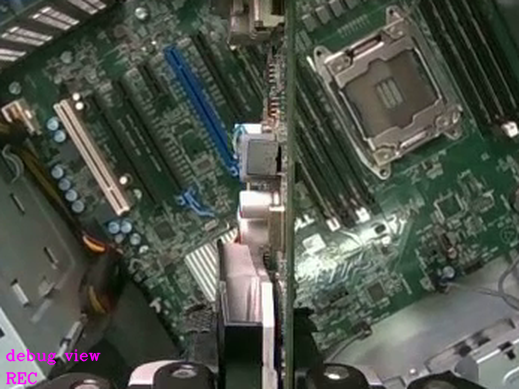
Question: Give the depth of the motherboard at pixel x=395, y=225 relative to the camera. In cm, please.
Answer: About 42.5 centimetres.

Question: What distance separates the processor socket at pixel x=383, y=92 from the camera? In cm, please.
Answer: Estimated at 40.5 centimetres.

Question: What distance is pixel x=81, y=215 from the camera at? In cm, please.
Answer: About 40.2 centimetres.

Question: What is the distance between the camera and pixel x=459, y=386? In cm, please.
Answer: That's 11.3 centimetres.

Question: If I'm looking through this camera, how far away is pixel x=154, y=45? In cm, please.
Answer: Somewhere near 38.9 centimetres.

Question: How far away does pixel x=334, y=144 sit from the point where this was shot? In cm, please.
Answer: Roughly 41.0 centimetres from the viewpoint.

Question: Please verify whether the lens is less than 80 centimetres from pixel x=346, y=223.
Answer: Yep.

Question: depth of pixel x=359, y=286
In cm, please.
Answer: It's 43.2 centimetres away.

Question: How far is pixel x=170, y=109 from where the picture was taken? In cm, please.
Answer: It's roughly 39.8 centimetres from the lens.

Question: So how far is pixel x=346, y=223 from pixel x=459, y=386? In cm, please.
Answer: Roughly 30.8 centimetres.

